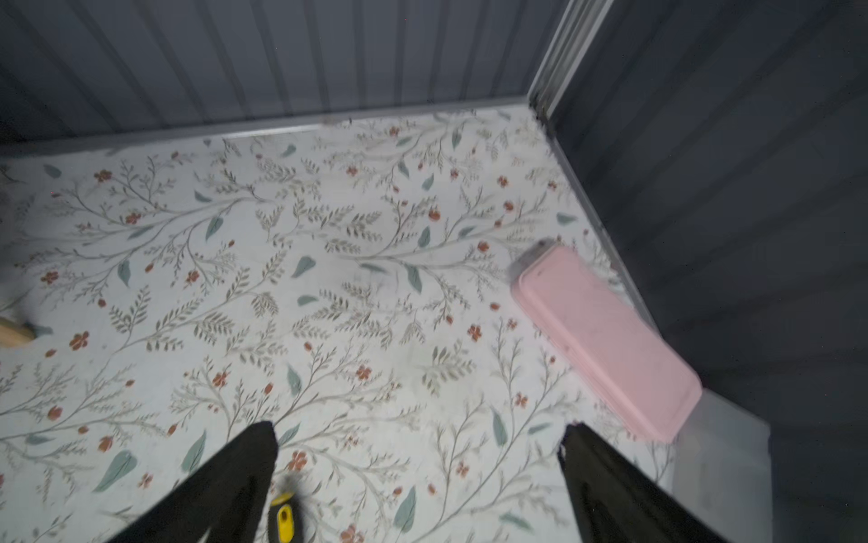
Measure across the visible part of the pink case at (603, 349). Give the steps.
Actual size ≈ 9.5 cm
Opposite edges: (580, 373), (638, 316)
Size in pixels = √((638 - 580)² + (373 - 316)²) = 81 px
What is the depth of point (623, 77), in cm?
39.2
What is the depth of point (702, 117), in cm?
31.9
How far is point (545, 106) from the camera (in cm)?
51.2
